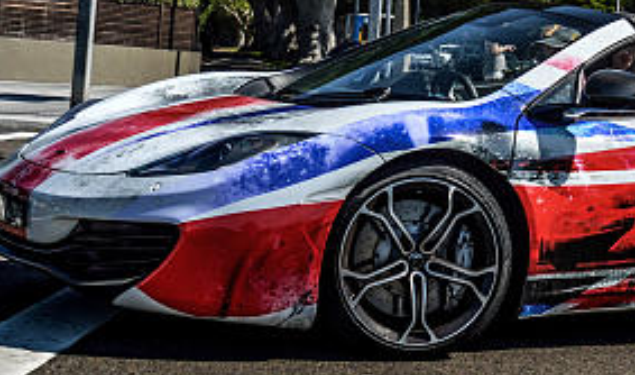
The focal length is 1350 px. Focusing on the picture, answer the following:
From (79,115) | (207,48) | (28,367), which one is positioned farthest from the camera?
(207,48)

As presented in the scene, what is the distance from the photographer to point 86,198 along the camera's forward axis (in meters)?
4.41

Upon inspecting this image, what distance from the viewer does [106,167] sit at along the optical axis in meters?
4.51

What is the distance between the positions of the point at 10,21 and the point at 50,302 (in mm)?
21640

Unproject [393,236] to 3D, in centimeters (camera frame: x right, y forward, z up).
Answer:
(25, 446, -16)

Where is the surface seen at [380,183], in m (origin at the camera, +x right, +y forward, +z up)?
(0.21, 4.43, 0.01)

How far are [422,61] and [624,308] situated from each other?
1193 millimetres

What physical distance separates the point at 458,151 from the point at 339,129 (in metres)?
0.41

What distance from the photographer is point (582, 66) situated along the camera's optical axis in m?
4.93

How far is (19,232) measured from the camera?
466 cm

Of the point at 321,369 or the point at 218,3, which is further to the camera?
the point at 218,3

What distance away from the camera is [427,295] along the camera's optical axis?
4.52 m

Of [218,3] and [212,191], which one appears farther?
[218,3]

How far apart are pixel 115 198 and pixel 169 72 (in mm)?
24307

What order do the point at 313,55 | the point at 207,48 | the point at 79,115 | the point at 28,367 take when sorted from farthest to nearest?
the point at 207,48
the point at 313,55
the point at 79,115
the point at 28,367

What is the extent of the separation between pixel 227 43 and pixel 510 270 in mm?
65564

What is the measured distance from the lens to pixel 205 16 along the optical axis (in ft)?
186

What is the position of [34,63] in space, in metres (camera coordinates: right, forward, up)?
(-5.27, 26.06, 2.32)

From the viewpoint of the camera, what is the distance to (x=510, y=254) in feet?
15.0

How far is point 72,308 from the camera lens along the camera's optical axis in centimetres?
505

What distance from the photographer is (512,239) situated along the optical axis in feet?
15.1

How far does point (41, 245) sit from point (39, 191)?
0.58 ft

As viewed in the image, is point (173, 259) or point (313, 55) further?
point (313, 55)
